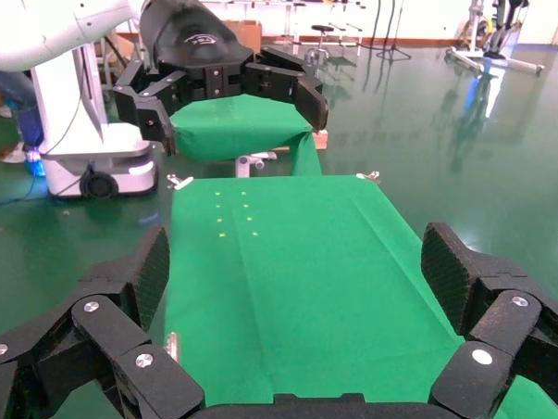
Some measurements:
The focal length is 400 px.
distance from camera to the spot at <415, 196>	195.9 centimetres
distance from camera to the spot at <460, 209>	187.1 centimetres
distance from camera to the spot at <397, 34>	437.2 centimetres
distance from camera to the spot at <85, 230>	155.7 centimetres
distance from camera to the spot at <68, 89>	158.0 centimetres
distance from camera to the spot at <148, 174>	180.6 centimetres
